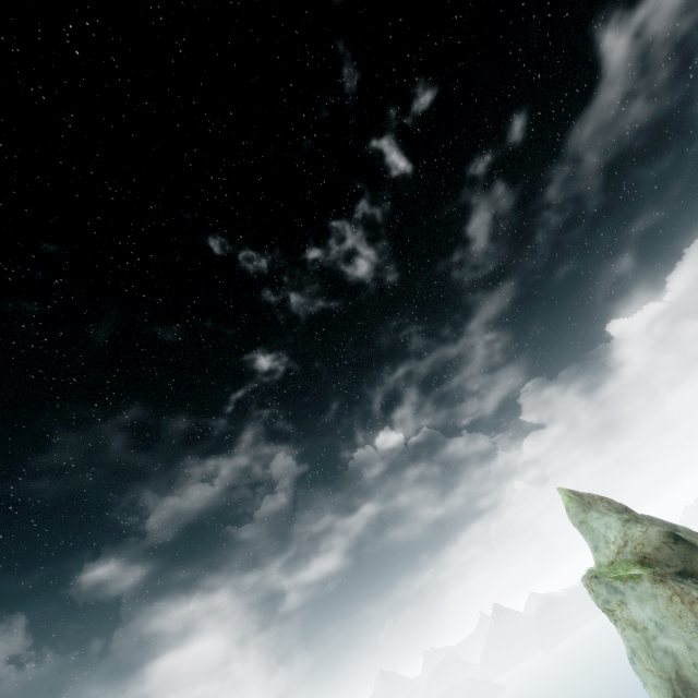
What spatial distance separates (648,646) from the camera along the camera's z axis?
87.3 feet

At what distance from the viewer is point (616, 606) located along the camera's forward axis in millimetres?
28969

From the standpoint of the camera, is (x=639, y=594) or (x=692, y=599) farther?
(x=639, y=594)

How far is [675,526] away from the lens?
3831 centimetres

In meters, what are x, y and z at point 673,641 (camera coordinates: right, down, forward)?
(23.84, 21.51, 25.64)

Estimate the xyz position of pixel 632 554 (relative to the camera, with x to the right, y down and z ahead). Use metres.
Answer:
(24.09, 17.50, 29.70)

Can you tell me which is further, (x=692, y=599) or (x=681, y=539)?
(x=681, y=539)

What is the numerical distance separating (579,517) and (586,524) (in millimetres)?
772

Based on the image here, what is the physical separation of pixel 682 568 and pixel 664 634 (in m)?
5.12

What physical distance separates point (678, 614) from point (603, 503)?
10.5 meters

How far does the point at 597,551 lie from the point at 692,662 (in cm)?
832

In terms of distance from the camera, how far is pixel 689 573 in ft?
90.7

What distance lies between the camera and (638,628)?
2745cm

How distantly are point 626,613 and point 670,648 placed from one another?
2.94m

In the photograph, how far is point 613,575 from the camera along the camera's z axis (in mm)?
29734

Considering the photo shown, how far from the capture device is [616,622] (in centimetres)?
2875

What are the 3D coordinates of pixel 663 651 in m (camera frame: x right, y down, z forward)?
(23.34, 22.45, 25.89)

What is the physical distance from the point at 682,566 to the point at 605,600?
648cm

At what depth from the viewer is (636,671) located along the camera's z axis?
88.0 feet

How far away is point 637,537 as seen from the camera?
1182 inches
